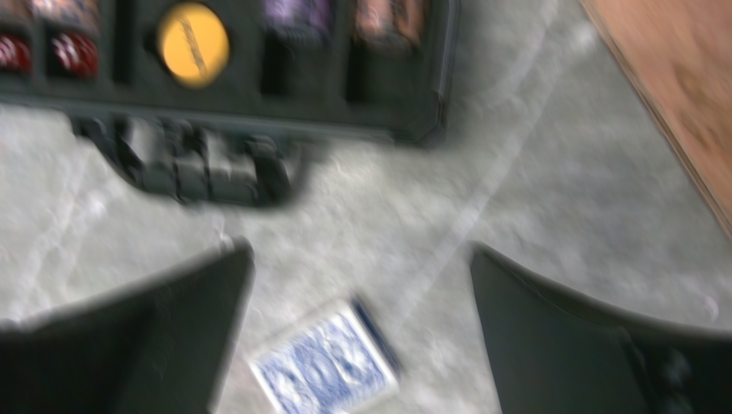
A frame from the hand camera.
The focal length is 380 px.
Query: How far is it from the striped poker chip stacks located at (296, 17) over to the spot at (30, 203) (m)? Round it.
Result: 0.30
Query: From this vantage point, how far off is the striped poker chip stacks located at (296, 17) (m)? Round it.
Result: 0.20
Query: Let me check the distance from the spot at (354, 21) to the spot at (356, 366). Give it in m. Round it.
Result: 0.22
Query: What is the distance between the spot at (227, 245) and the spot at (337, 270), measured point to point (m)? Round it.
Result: 0.09
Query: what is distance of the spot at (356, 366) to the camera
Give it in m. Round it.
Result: 0.26
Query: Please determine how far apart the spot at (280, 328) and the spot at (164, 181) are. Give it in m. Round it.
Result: 0.14
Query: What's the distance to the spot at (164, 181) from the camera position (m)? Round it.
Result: 0.27
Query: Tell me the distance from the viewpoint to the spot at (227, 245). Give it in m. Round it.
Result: 0.29
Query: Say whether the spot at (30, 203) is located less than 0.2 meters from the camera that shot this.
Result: no
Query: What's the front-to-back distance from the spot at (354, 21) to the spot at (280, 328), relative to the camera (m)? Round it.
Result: 0.08
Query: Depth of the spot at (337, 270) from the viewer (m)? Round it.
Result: 0.27
